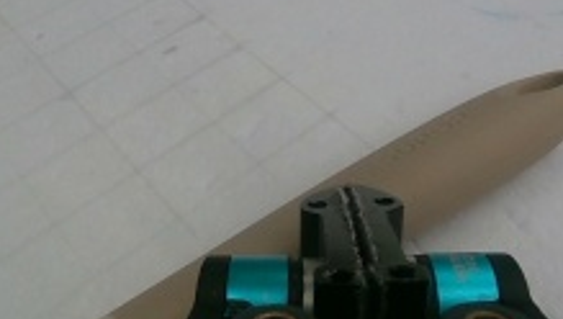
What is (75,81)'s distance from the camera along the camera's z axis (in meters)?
0.17

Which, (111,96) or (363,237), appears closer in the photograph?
(363,237)

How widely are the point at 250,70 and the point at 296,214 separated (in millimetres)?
67

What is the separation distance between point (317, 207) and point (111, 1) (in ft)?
0.42

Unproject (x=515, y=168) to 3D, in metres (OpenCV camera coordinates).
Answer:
(0.052, 0.002, 0.123)

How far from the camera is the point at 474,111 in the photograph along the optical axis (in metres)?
0.11

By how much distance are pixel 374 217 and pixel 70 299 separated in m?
0.07

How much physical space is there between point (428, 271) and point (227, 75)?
0.324 ft

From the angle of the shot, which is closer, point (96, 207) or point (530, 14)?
point (96, 207)

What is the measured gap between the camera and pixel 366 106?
150 mm

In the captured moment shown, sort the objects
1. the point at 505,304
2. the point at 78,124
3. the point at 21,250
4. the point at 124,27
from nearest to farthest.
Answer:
the point at 505,304, the point at 21,250, the point at 78,124, the point at 124,27

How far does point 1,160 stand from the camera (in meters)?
0.15

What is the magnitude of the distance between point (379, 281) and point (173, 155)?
8.4 cm

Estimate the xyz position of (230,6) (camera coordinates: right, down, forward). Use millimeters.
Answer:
(-16, -48, 182)

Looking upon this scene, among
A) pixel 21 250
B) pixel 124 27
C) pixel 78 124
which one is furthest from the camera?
pixel 124 27

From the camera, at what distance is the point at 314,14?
0.18 m

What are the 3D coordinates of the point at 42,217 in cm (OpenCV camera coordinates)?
(-5.8, 1.4, 13.5)

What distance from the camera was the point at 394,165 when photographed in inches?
4.11

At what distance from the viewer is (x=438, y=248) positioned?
0.376ft

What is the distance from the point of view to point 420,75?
155 mm

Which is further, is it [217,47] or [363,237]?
[217,47]

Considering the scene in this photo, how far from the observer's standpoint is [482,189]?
0.11 meters

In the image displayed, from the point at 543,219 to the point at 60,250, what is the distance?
0.11 m
